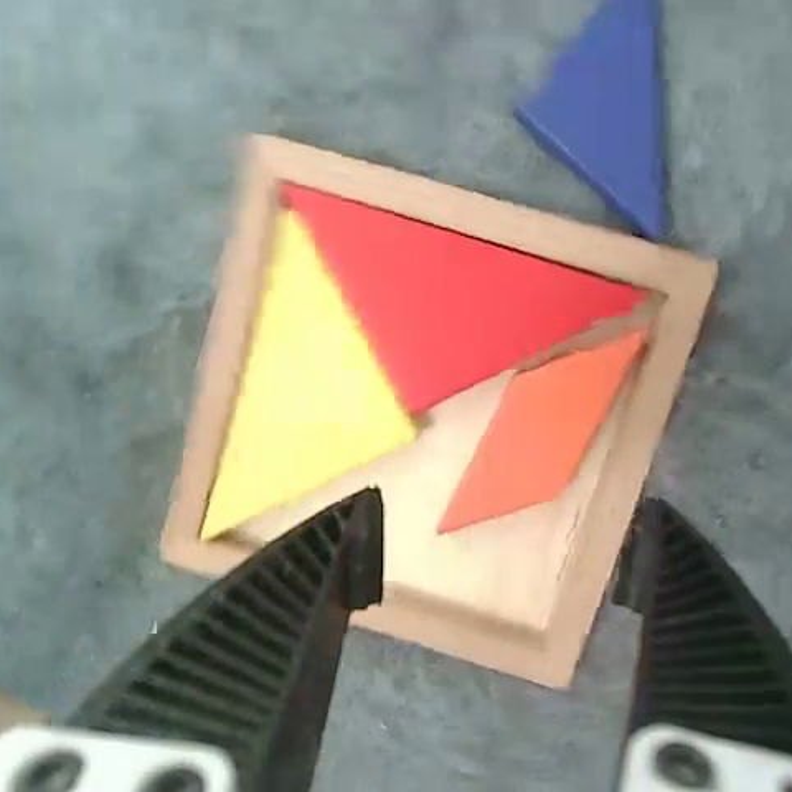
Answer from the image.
Query: the square wooden tray @ column 471, row 220, width
Options: 12.4 centimetres | 22.6 centimetres | 41.1 centimetres | 74.9 centimetres
Result: 12.4 centimetres
Query: How far is the yellow triangle @ column 307, row 398 from the blue triangle @ column 611, row 108?
Options: 1.2 centimetres | 2.5 centimetres | 10.5 centimetres | 5.1 centimetres
Result: 10.5 centimetres
